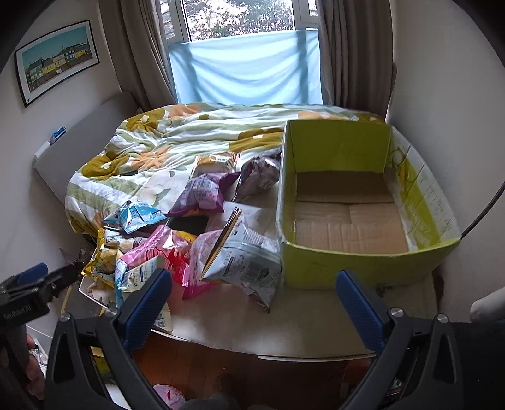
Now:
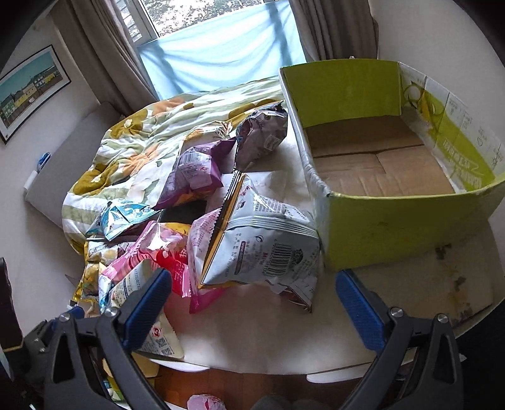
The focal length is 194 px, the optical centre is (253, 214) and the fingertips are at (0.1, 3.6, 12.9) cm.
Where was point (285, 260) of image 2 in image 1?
[256, 273]
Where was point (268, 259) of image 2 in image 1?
[245, 270]
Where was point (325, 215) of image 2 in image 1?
[282, 251]
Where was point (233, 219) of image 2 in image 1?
[227, 241]
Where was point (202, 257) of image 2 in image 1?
[203, 261]
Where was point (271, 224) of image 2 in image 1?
[251, 250]
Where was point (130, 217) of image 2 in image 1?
[145, 218]
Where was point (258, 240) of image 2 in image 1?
[241, 258]
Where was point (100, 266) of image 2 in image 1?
[118, 252]
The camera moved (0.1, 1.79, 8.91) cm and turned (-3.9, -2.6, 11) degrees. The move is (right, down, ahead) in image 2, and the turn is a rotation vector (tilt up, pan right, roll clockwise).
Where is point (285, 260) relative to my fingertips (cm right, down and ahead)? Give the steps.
Same point in image 1: (256, 273)
Lens distortion: too large to triangulate
Estimated depth ≈ 15.0 cm
Right of the camera = (x − centre x) × depth / focal length = (285 − 253) × 15.0 / 194 = 2.5 cm
Down from the camera = (y − centre y) × depth / focal length = (260 − 214) × 15.0 / 194 = 3.6 cm
From the fingertips = (right, down, depth) − fingertips = (2.5, 3.6, 15.0) − (0.1, 3.6, 12.9) = (2.4, 0.0, 2.1) cm
Between the fingers? no
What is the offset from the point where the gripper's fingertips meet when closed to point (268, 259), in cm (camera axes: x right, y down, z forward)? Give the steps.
Same point in image 1: (245, 270)
Lens distortion: small
Corrected for the turn = (245, 270) rotated by (3.9, 2.6, -11) degrees = (263, 256)
Disparity in x = 263 − 268 = -5 px, too small to triangulate
Estimated depth ≈ 14.5 cm
Right of the camera = (x − centre x) × depth / focal length = (268 − 253) × 14.5 / 194 = 1.1 cm
Down from the camera = (y − centre y) × depth / focal length = (259 − 214) × 14.5 / 194 = 3.4 cm
From the fingertips = (right, down, depth) − fingertips = (1.1, 3.4, 14.5) − (0.1, 3.6, 12.9) = (1.0, -0.2, 1.6) cm
Between the fingers? no
